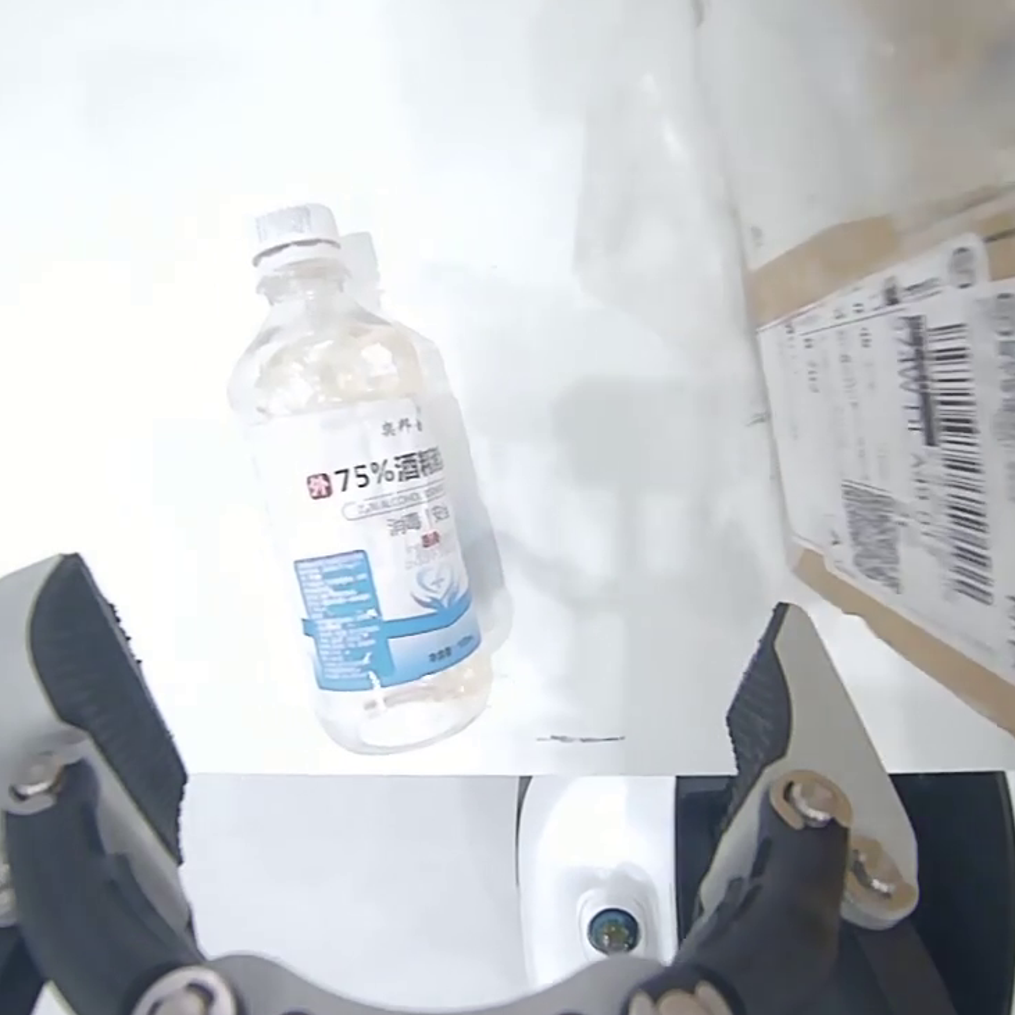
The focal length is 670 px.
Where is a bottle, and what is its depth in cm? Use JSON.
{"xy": [331, 386], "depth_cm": 20.3}
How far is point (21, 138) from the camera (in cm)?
24.9
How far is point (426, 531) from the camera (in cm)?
21.5
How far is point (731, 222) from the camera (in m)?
0.226
